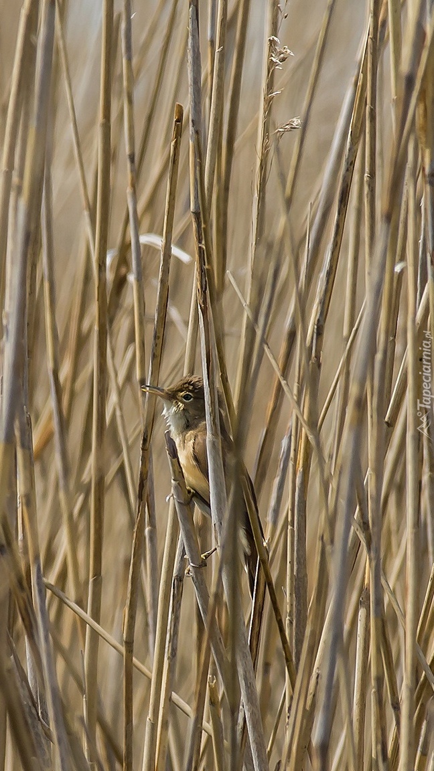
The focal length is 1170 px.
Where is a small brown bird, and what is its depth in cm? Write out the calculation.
Position in the image: (196, 456)
Endpoints: (173, 385), (252, 595)
Span in the image = sqrt((252 - 173)^2 + (595 - 385)^2) = 224 px
True span: about 11.5 cm
Distance from the camera = focal length * true span / span in the image = 1170 * 11.5 / 224 = 60.1 cm
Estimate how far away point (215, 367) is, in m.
0.434
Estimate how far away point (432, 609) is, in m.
0.479
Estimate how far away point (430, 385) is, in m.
0.517
